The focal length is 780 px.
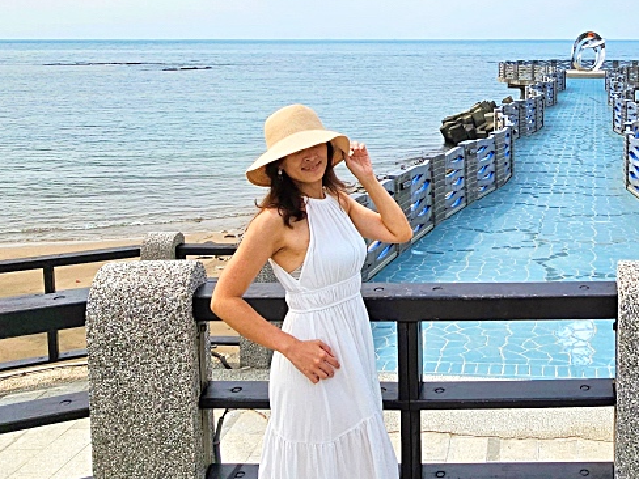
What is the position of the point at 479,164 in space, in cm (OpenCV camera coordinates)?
(327, -153, 1553)

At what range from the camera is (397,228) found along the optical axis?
298 centimetres

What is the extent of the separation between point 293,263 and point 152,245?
5.80 metres

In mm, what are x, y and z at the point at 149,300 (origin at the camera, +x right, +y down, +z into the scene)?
(-578, 208, 3022)

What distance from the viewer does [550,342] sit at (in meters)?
8.49

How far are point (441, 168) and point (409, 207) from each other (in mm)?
1887

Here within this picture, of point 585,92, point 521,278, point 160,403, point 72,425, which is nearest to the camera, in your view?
point 160,403

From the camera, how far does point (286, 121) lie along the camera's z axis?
271 centimetres

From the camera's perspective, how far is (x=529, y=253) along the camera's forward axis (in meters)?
11.5

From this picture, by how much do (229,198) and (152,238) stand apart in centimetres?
2268

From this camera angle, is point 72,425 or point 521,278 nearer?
point 72,425

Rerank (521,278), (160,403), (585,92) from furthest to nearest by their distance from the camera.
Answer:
1. (585,92)
2. (521,278)
3. (160,403)

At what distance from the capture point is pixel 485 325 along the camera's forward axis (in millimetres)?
9340

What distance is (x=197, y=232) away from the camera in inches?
956

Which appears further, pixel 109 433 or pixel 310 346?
pixel 109 433

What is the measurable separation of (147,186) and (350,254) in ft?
105

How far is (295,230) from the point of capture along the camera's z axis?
8.76 ft

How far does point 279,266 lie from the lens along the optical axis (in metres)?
2.69

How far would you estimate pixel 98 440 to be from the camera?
3143 mm

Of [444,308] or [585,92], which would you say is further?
[585,92]

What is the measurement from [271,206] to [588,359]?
6.24 meters

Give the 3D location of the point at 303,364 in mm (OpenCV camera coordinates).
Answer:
(-35, 399, 2635)

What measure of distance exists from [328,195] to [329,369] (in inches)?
24.9
